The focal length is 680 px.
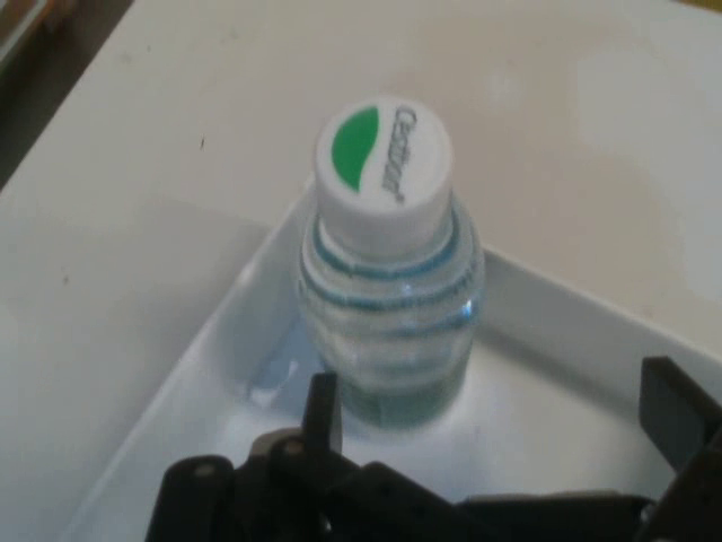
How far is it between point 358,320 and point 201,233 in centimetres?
18.4

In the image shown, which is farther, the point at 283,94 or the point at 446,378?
the point at 283,94

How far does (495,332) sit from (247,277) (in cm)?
12.5

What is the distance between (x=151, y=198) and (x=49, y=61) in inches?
15.10

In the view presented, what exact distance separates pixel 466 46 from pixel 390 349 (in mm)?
257

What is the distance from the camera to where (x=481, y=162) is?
374 millimetres

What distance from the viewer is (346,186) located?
16.2cm

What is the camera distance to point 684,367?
262 mm

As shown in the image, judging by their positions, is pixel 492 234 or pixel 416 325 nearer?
pixel 416 325

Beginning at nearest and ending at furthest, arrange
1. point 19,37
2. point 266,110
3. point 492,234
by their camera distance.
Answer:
point 492,234, point 266,110, point 19,37

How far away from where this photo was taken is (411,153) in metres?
0.17

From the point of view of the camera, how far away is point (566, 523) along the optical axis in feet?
0.35

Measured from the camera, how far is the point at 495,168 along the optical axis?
371 millimetres

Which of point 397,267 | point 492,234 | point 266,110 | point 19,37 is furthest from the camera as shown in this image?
point 19,37

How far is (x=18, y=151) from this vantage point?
2.050 feet

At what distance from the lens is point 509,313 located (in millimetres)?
303

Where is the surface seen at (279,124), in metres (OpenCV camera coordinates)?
(-0.047, -0.083, 0.390)

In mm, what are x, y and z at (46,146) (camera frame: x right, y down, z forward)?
(-179, -70, 391)

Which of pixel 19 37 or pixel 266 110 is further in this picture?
pixel 19 37

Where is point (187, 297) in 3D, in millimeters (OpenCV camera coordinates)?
(-89, 14, 348)

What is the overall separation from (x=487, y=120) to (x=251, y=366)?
0.19 metres

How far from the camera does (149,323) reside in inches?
13.53

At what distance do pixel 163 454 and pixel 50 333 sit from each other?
118mm
